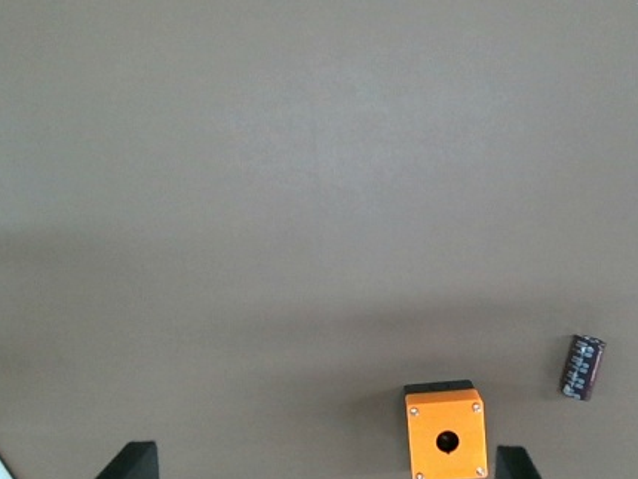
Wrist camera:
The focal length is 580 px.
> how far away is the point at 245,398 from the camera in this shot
About 61.3 centimeters.
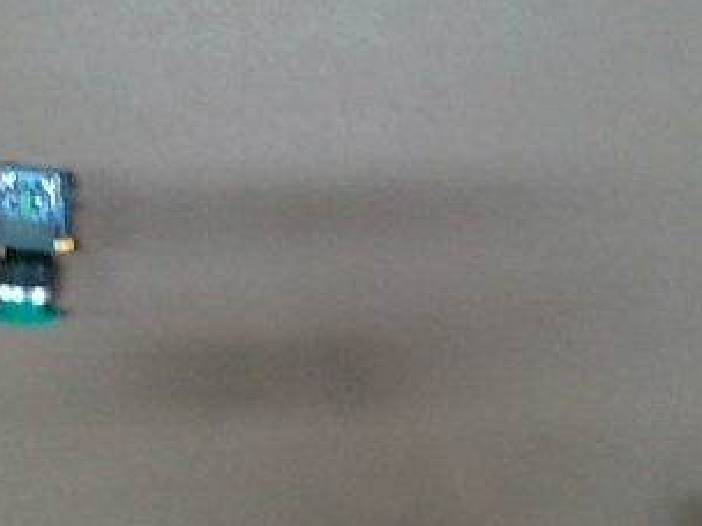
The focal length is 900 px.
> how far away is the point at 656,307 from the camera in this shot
About 48.0 centimeters.
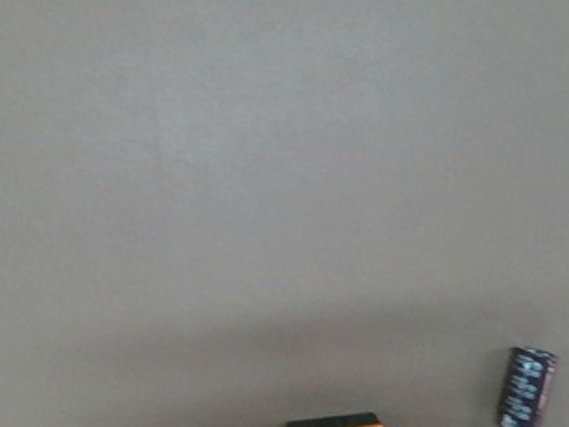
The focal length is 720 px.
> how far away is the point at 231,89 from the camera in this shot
About 54.4 centimeters.
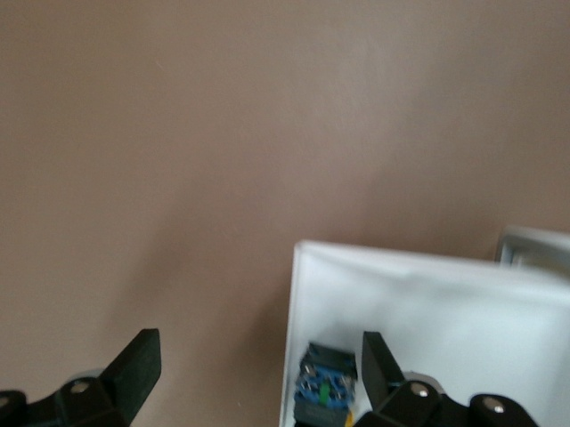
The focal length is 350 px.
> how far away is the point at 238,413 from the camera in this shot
About 33.8 centimeters.
